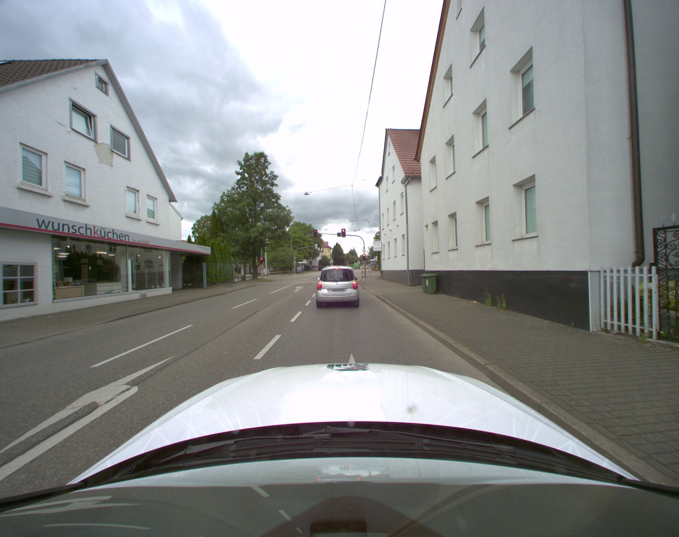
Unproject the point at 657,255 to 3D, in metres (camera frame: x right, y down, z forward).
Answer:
(6.07, -0.22, 4.92)

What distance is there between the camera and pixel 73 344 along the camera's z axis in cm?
571

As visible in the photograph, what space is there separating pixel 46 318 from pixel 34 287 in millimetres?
1480

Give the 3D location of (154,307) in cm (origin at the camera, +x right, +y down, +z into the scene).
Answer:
(-829, 175, 1111)

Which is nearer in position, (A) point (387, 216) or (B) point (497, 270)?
(B) point (497, 270)

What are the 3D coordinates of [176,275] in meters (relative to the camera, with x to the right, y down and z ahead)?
(-13.87, 0.73, 21.03)

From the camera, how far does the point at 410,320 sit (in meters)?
6.94

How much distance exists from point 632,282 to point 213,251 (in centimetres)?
2548

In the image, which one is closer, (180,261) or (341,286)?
(341,286)

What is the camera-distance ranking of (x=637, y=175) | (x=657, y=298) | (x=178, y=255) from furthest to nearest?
(x=178, y=255)
(x=637, y=175)
(x=657, y=298)

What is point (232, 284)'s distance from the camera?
2618 cm

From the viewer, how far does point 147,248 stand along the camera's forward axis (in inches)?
598

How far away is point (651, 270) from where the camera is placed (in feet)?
13.4

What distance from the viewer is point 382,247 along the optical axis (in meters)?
25.9

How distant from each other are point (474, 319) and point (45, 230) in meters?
14.4

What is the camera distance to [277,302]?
11.2m

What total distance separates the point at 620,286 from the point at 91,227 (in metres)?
17.2

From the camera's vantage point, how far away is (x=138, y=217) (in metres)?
14.1

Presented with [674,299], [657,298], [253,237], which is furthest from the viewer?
[253,237]

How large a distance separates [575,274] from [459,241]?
15.9 ft

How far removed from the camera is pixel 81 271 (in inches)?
634

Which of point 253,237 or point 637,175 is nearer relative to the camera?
point 637,175

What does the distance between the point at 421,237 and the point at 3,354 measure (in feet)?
56.2
